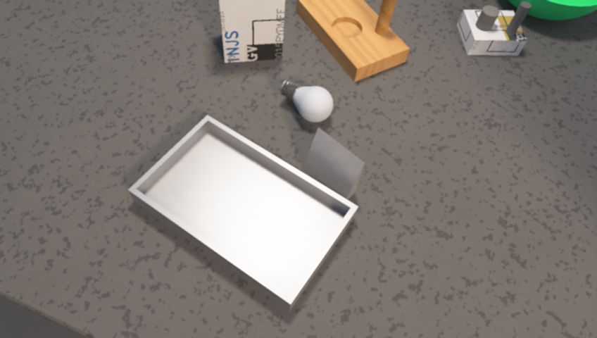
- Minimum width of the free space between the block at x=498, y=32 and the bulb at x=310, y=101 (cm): 19.2
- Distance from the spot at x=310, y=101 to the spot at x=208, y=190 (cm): 12.8
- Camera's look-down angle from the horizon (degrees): 57
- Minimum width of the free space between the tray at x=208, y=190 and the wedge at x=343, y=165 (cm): 0.7
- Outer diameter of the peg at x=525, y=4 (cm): 1.1
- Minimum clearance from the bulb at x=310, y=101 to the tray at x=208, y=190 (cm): 5.8
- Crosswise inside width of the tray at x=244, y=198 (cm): 9.4
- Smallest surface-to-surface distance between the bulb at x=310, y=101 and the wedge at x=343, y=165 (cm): 3.7
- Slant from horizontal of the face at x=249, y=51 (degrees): 90
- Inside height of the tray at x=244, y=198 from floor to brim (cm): 1.6
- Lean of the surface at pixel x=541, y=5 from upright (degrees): 19
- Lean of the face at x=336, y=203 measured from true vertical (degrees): 2
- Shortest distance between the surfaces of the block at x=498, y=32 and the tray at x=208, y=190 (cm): 26.4
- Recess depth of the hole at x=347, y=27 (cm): 0.7
